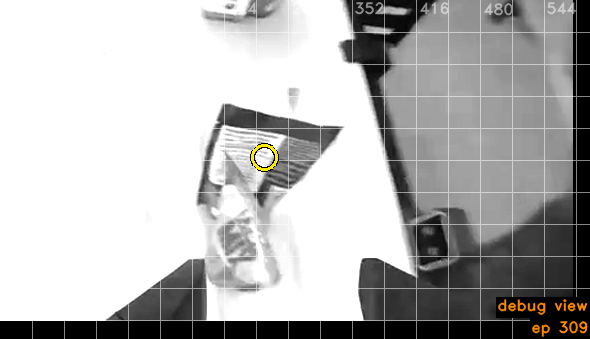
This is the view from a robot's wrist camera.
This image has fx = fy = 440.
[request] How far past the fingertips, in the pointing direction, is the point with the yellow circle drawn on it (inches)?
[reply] 7.3 inches
